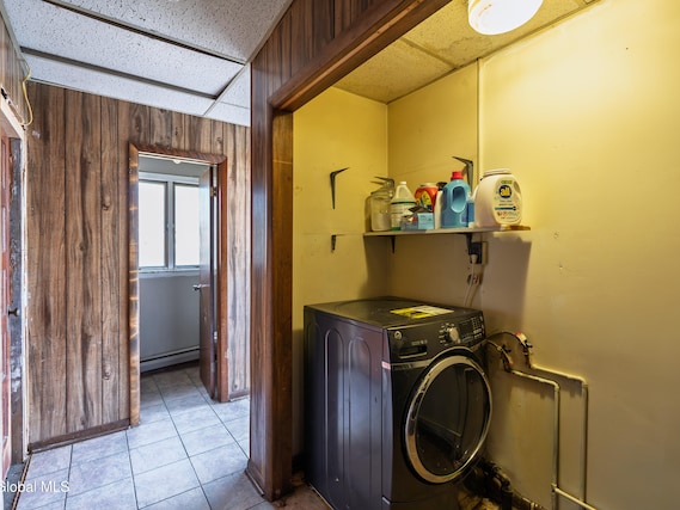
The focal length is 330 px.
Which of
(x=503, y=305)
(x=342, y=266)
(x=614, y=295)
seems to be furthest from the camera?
(x=342, y=266)

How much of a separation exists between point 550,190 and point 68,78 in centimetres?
287

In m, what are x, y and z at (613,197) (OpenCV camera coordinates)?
(1.11, -0.23, 1.38)

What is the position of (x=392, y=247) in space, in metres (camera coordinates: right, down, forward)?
(0.37, -0.05, 2.33)

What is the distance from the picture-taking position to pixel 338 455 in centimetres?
160

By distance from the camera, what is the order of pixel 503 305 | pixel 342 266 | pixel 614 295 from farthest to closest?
pixel 342 266
pixel 503 305
pixel 614 295

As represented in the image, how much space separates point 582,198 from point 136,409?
10.2 ft

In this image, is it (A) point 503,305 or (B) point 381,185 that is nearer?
(A) point 503,305

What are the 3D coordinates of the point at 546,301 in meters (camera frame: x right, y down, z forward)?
(0.97, 0.22, 1.58)

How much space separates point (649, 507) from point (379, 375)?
110 centimetres

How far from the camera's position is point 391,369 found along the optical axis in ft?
4.26

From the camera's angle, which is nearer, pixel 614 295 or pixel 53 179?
pixel 614 295

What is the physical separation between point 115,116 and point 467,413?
9.80 ft

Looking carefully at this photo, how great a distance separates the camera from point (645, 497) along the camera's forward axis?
1286 mm

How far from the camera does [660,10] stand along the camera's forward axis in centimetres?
125

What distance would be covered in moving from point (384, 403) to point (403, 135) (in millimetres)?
1686

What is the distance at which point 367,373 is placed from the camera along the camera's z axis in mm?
1415

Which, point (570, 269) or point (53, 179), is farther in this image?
point (53, 179)

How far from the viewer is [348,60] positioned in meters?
1.23

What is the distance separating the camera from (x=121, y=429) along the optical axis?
240 centimetres

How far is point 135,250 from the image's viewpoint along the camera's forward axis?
8.04 feet

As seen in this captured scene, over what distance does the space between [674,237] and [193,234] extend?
161 inches

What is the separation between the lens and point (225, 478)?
6.25ft
